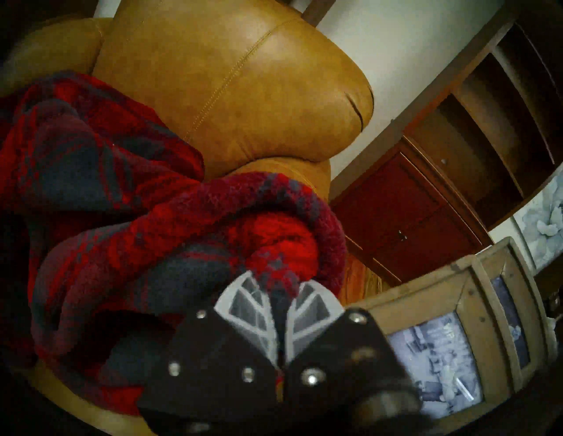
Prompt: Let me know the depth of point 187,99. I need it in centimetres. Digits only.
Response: 43.6

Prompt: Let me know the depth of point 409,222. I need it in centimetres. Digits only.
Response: 118.3

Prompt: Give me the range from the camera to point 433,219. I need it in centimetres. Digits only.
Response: 111.9

